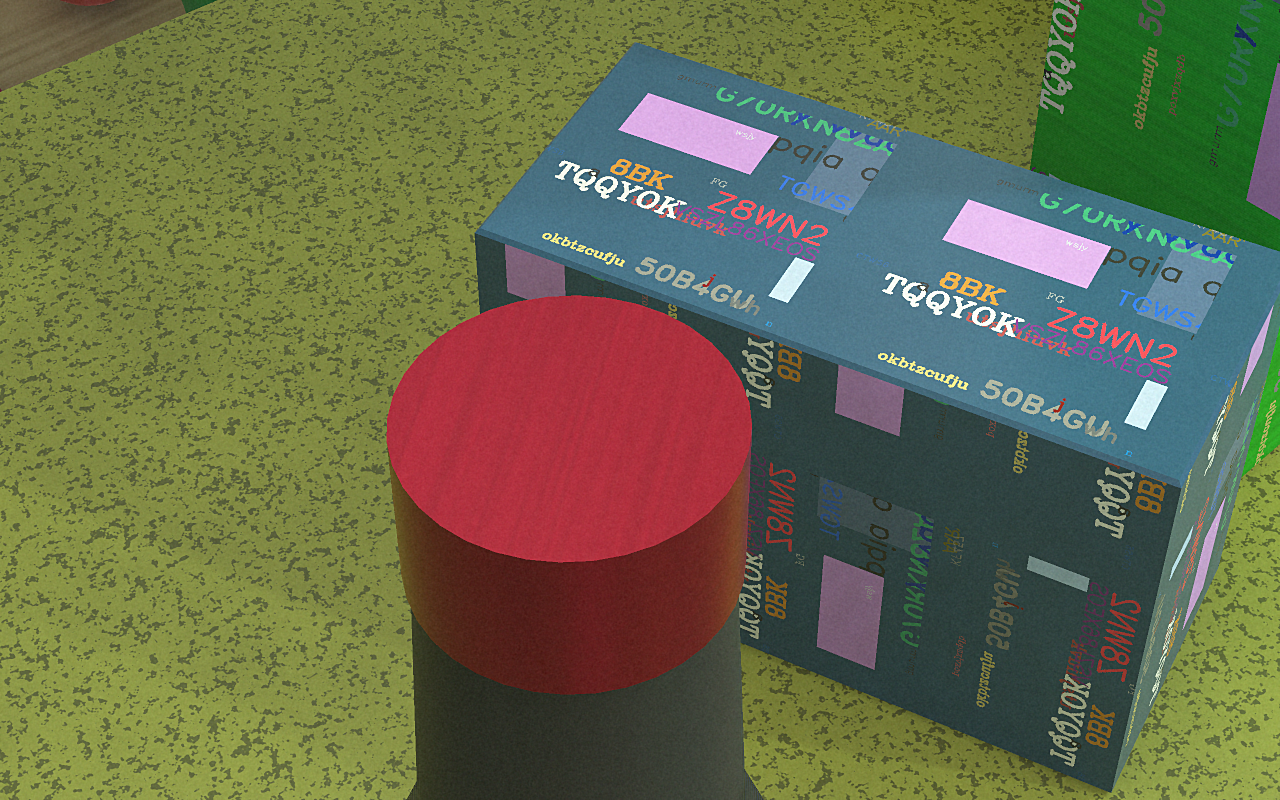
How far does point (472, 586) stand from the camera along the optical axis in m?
0.201

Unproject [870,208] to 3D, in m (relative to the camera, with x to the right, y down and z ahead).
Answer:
(0.041, -0.034, 0.442)

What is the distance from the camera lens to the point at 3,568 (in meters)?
0.496

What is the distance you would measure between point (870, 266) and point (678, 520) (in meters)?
0.238

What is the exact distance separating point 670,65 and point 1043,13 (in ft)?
0.586

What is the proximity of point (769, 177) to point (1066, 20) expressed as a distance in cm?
6.8

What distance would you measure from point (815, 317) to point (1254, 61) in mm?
92

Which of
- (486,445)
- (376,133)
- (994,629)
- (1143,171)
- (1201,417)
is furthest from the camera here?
(376,133)

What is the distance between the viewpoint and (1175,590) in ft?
1.443

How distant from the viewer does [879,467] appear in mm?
429

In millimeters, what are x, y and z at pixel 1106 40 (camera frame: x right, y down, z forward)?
(86, -66, 464)

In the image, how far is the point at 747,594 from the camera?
1.545 feet

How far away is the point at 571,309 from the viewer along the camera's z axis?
0.215 meters

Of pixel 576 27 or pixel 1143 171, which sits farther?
pixel 576 27

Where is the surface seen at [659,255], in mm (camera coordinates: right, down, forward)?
(3, -25, 434)

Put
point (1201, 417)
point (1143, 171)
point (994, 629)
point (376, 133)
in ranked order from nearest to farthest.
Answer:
point (1201, 417), point (994, 629), point (1143, 171), point (376, 133)

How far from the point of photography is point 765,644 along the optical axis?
1.570 ft

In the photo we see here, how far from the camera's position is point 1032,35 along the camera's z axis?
61.2cm

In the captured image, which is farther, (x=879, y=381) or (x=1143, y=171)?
(x=1143, y=171)

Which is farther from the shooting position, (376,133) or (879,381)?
(376,133)

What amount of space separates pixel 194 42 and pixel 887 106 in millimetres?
169

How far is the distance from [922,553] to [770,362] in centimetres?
4.5

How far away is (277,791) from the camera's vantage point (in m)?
0.460
